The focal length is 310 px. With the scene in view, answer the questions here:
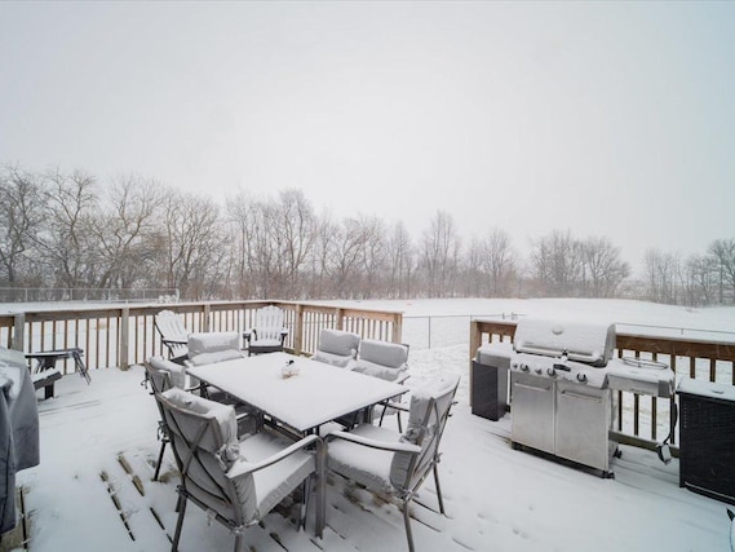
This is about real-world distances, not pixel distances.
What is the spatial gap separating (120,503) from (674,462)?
4097 mm

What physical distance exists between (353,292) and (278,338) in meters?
11.2

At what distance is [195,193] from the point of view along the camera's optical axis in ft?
48.3

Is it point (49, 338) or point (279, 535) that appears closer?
point (279, 535)

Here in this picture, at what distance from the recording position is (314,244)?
15.9m

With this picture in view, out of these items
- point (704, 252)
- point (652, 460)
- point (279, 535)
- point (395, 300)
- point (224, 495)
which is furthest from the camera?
point (395, 300)

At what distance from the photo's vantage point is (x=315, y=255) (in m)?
15.8

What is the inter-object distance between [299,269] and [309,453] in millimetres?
13981

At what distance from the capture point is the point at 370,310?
178 inches

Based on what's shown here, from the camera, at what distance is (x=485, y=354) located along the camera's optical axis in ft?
9.81

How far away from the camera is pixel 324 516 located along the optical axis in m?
1.74

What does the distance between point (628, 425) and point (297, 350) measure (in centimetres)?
478

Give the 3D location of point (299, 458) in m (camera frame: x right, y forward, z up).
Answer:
(-0.39, 1.75, -1.04)

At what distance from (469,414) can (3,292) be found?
15.7 meters

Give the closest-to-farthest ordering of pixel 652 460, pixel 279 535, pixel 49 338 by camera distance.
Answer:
1. pixel 279 535
2. pixel 652 460
3. pixel 49 338

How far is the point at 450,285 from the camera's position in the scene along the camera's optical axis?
19995 millimetres

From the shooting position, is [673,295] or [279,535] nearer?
[279,535]

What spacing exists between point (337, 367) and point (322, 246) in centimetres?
1362

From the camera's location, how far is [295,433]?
2.10 meters

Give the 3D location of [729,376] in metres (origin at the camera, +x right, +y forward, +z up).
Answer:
(8.92, 7.83, -2.49)

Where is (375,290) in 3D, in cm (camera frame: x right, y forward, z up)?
(41, 1739, -81)

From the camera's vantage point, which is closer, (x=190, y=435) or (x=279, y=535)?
(x=190, y=435)

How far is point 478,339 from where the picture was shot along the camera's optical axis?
3.76 metres
